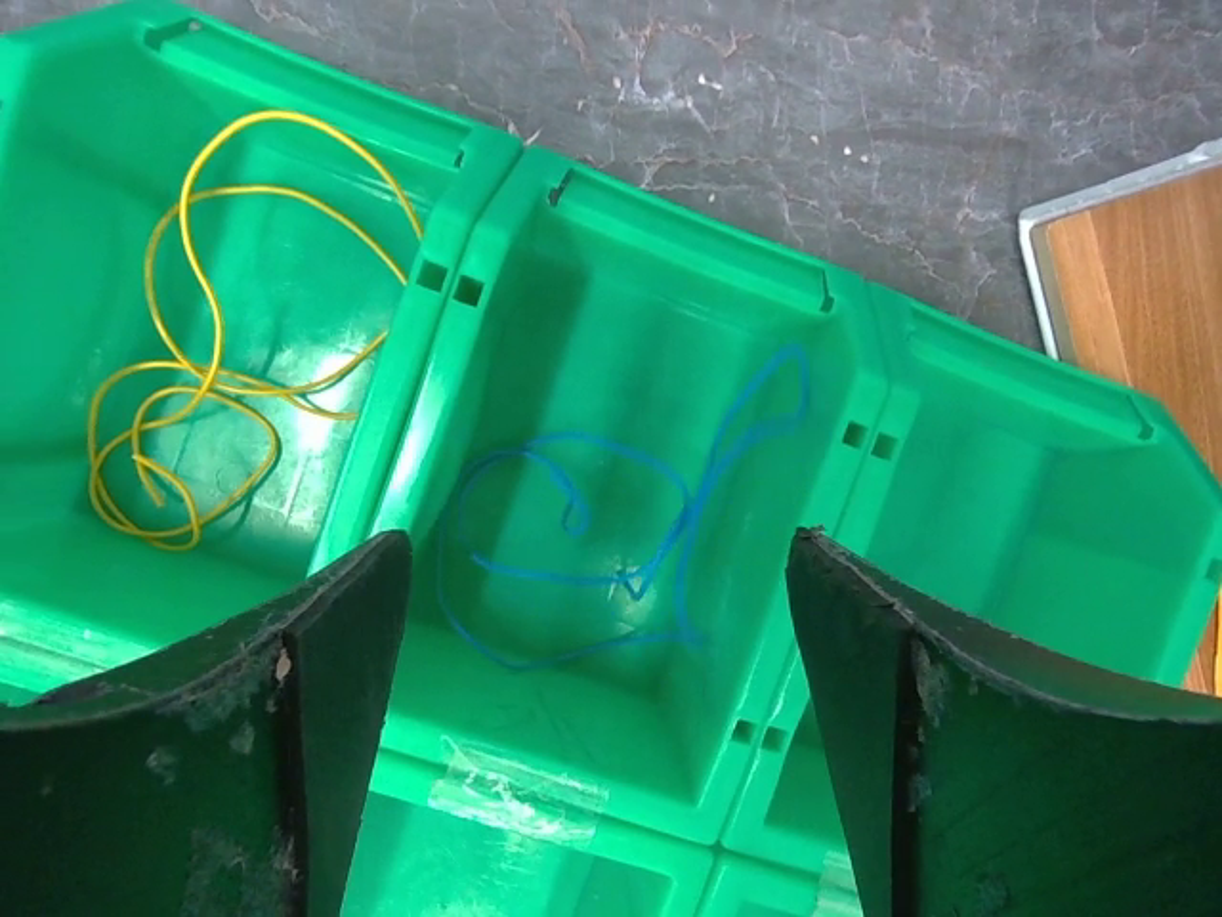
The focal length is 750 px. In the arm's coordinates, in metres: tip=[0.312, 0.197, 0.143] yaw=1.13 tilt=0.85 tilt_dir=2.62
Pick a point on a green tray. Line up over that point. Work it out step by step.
Green tray: pixel (117, 94)
Spot straight below the gripper: (567, 496)
Offset right in the picture ~ -0.127 m
Offset up in the picture ~ 0.120 m
Picture right, in the arm's axes = (cos(yaw), sin(yaw)) = (cos(1.13), sin(1.13)) = (0.427, 0.904)
Picture up, in the arm's axes = (-sin(yaw), cos(yaw)) = (-0.904, 0.427)
Move = offset right * picture right + offset up * picture up = -0.127 * (0.427, 0.904) + 0.120 * (-0.904, 0.427) = (-0.163, -0.064) m
New position = tip + move = (0.312, 0.197) + (-0.163, -0.064) = (0.149, 0.133) m
Distance to move = sqrt((-0.163)**2 + (-0.064)**2) = 0.175 m
Lined up before moving (within 0.02 m)? 0.175 >= 0.02, so no
